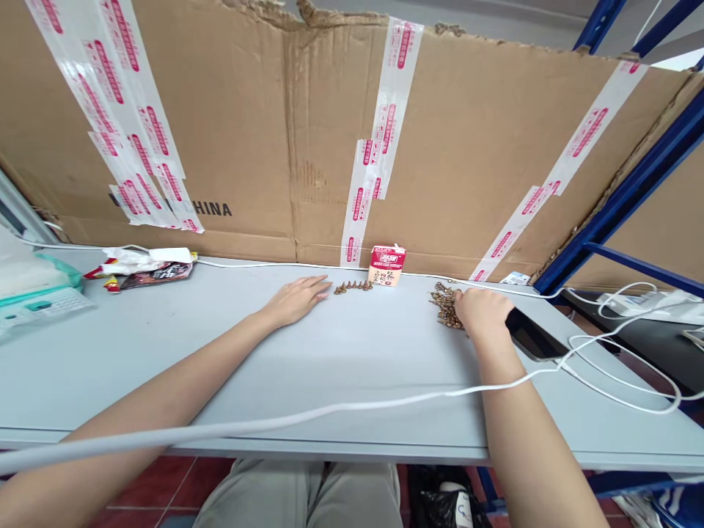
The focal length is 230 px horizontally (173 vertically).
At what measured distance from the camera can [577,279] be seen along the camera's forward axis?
1.816 feet

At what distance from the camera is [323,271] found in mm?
557

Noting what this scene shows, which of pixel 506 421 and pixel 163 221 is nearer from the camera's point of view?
pixel 506 421

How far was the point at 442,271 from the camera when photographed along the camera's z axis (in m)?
0.533

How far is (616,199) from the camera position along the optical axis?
0.380 m

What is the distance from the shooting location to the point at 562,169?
373 mm

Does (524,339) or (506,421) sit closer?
(506,421)

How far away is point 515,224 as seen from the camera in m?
0.445

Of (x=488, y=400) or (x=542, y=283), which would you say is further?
(x=542, y=283)

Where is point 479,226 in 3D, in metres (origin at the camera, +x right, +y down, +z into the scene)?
(0.264, -0.102, 0.453)

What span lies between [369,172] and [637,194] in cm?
48.3

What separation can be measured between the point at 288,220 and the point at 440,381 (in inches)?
17.51

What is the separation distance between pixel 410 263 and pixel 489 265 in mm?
189

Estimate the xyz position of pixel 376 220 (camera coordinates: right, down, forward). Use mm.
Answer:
(50, -117, 460)

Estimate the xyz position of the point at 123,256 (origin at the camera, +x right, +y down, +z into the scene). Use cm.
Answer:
(-39.4, -1.7, 43.1)

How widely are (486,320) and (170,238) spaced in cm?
64.6

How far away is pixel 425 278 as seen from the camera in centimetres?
52.3

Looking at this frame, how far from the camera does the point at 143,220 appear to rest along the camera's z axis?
1.669 ft

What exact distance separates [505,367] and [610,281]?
0.597 meters

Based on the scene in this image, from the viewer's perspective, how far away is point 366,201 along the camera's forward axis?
17.19 inches

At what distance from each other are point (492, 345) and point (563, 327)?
267mm

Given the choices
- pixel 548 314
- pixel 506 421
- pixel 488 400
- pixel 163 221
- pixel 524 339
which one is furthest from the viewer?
pixel 524 339

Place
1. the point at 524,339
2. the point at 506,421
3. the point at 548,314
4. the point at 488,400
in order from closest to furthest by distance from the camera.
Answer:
the point at 506,421, the point at 488,400, the point at 548,314, the point at 524,339
